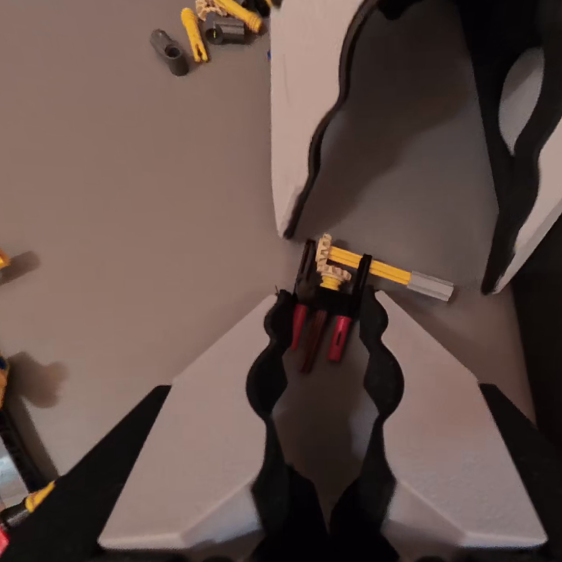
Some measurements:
What's the z-distance of the spot at column 382, row 41 from the camera? Answer: I'd say 0.191 m.
i need the depth for the yellow axle at column 380, row 267 Answer: Approximately 0.145 m.
Where along the depth axis is the grey sleeve at column 430, row 285, counting from the camera? Answer: Depth: 0.142 m.
Tell me: the spot at column 521, row 273 or the spot at column 306, row 552, which is nearer the camera? Answer: Going with the spot at column 306, row 552.
What's the distance from my viewpoint to the spot at column 119, row 7? Answer: Close to 0.195 m.
